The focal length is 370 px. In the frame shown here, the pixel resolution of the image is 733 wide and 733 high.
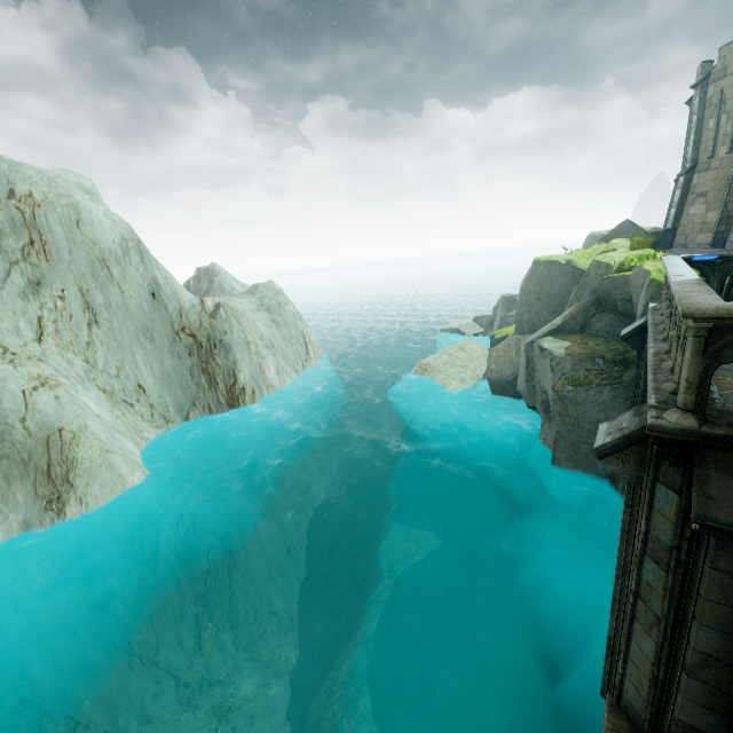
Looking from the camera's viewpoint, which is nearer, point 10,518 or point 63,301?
point 10,518

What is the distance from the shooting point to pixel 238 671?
1493cm

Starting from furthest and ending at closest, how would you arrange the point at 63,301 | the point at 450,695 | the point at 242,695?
the point at 63,301 → the point at 242,695 → the point at 450,695

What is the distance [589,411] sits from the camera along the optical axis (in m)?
11.9

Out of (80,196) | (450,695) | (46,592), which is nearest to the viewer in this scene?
(450,695)

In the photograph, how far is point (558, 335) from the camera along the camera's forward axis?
14680 millimetres

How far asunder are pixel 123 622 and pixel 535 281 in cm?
2456

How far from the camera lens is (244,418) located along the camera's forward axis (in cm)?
2147

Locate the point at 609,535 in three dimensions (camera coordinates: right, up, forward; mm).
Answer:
(7232, -5020, 10891)

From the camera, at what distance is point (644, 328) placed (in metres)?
9.92

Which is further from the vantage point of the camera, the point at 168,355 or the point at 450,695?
the point at 168,355

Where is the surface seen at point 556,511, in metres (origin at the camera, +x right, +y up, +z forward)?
(7.36, -5.63, 14.23)

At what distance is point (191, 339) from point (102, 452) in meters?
8.35

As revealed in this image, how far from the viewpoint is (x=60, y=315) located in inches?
656

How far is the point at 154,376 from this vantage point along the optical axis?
19.4m

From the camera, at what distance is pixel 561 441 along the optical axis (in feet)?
41.6

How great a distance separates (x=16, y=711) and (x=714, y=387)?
1741 centimetres

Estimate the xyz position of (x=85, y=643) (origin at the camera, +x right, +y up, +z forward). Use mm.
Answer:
(-8787, -8644, 11453)

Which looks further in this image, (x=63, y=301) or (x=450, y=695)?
(x=63, y=301)

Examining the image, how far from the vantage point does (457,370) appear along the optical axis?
23.5 metres

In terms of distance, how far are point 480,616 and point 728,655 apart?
29.8 feet

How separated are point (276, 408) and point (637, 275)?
19.2m

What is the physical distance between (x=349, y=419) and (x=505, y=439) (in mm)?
15643
